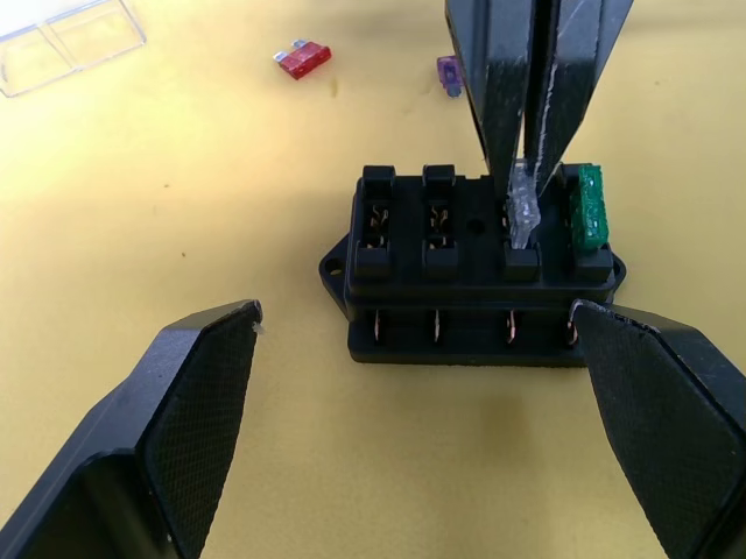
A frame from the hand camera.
> If the robot turns its camera a little to the right, does the green fuse located at (589, 224) move toward the middle of the view?
A. no
B. yes
B
> Copying the photo's arrangement of the purple fuse located at (449, 72) and the green fuse located at (589, 224) onto a shelf, which side would the purple fuse located at (449, 72) occupy, right or left?
A. right
B. left
B
> If a flash went off at the camera, which object would its light reach last, the green fuse located at (589, 224) or the red fuse located at (309, 55)?
A. the green fuse
B. the red fuse
B
> If rows were numbered upward starting from the bottom edge, which of the purple fuse located at (449, 72) or the green fuse located at (589, 224) would be in a lower-numbered row?
A. the green fuse
B. the purple fuse
A
> Of the two ends of the x-interval covering the red fuse located at (309, 55) and the purple fuse located at (449, 72), which, right or left, is set by the purple fuse located at (449, 72)?
A. right
B. left
A
> Relative to the purple fuse located at (449, 72), does the green fuse located at (589, 224) belong to the foreground or the background of the shot?
A. the background
B. the foreground
B
